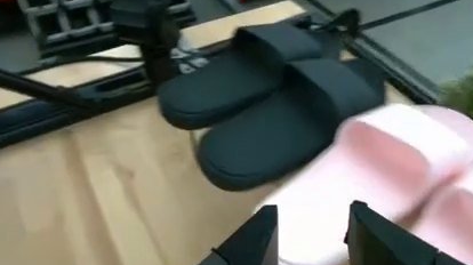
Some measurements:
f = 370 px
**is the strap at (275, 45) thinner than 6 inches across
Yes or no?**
yes

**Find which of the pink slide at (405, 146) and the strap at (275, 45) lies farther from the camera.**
the strap

